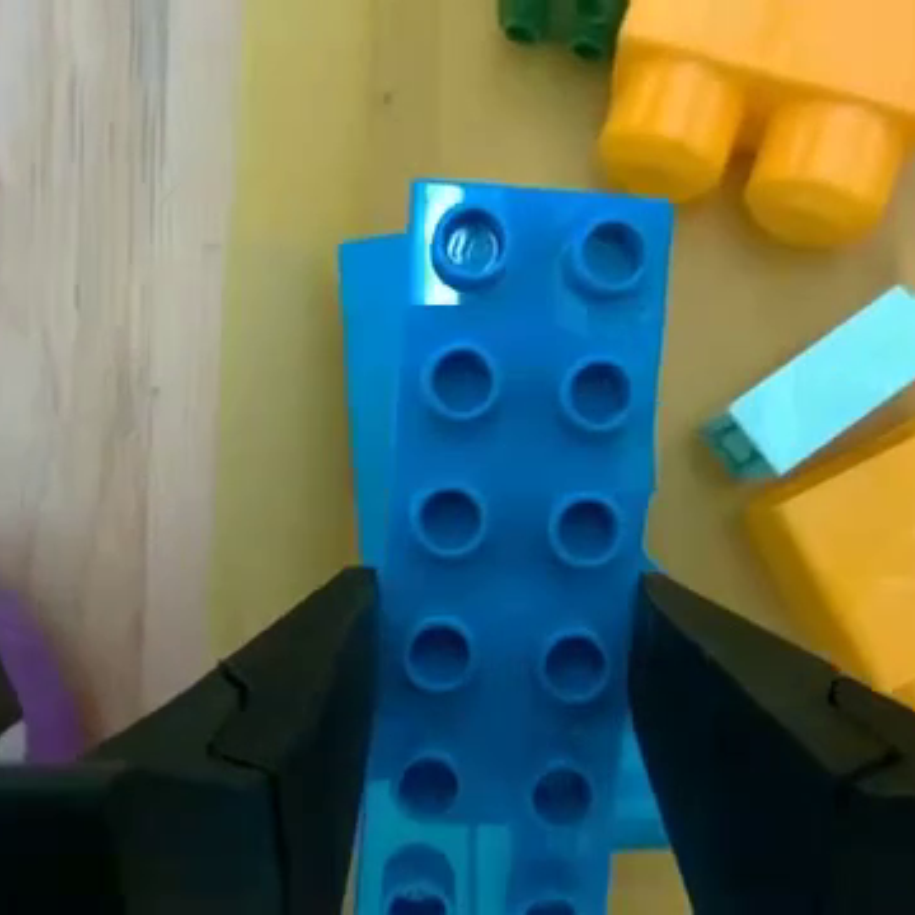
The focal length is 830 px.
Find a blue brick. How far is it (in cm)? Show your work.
Pixel: (867, 359)
Endpoints: (805, 349), (856, 419)
Apparent size = √((856 − 805)² + (419 − 349)²) = 87 px
Real size ≈ 1.5 cm
Depth = focal length × real size ÷ apparent size = 830 × 1.5 ÷ 87 = 14.3 cm
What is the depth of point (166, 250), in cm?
21.1
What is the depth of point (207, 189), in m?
0.211
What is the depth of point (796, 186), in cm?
15.9
